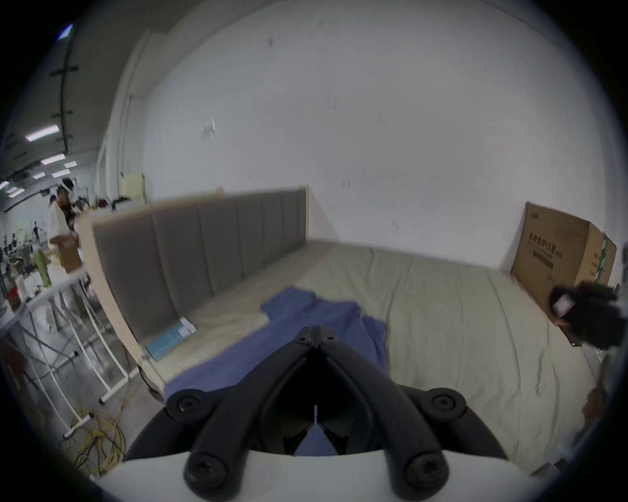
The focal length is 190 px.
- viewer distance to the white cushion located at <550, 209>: not in the image
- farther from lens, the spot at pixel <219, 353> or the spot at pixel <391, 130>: the spot at pixel <391, 130>
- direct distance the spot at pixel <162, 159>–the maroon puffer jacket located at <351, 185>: maroon puffer jacket not found
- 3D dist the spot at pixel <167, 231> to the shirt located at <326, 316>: 509 millimetres
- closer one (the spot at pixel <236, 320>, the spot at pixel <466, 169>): the spot at pixel <236, 320>
